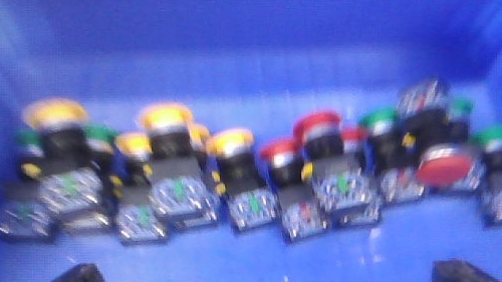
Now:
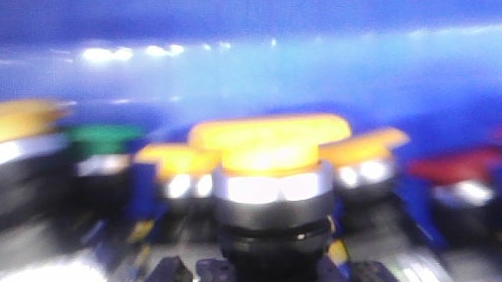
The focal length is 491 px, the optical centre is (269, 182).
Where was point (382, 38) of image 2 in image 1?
[243, 96]
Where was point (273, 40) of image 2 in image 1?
[185, 96]
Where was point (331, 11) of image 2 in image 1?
[216, 83]
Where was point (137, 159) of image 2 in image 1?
[108, 144]
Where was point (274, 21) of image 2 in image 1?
[185, 87]
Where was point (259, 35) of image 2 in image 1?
[177, 93]
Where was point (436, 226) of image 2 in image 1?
[270, 179]
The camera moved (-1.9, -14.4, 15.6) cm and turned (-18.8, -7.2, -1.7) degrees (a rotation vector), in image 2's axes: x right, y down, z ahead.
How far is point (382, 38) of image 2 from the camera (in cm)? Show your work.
Same point in image 1: (243, 96)
Lens distortion: small
Without the rotation = (243, 96) rotated by (18.8, 7.2, 1.7) degrees = (311, -88)
Shift in y = -88 - 38 = -126 px
Pixels from centre = -88 - 182 = -270 px
Depth = (focal length · move down - pixels from centre · move ahead) / shift = (491 · (-14.4) - (-270) · 15.6) / (-126) = (-7070.4 - (-4212)) / (-126) = -2858.4 / (-126) = 22.7 cm
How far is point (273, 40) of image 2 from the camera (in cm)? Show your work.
Same point in image 1: (185, 96)
Lens distortion: small
Without the rotation = (185, 96) rotated by (18.8, 7.2, 1.7) degrees = (247, -87)
Shift in y = -87 - 40 = -127 px
Pixels from centre = -87 - 182 = -269 px
Depth = (focal length · move down - pixels from centre · move ahead) / shift = (491 · (-14.4) - (-269) · 15.6) / (-127) = (-7070.4 - (-4196.4)) / (-127) = -2874 / (-127) = 22.6 cm
